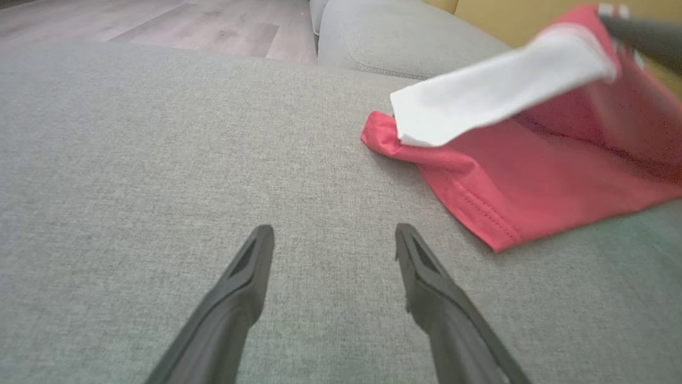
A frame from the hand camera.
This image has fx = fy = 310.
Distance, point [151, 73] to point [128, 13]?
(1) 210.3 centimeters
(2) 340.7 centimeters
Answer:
(1) 210.3 centimeters
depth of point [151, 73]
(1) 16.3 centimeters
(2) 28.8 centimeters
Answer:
(2) 28.8 centimeters
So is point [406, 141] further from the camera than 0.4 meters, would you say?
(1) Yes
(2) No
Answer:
(2) No
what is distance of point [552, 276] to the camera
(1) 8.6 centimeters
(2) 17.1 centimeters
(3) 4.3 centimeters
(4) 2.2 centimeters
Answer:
(2) 17.1 centimeters
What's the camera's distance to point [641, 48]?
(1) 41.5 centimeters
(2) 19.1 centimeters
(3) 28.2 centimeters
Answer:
(2) 19.1 centimeters
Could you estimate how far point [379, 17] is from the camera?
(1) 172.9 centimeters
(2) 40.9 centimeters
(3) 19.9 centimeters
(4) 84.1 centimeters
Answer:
(4) 84.1 centimeters
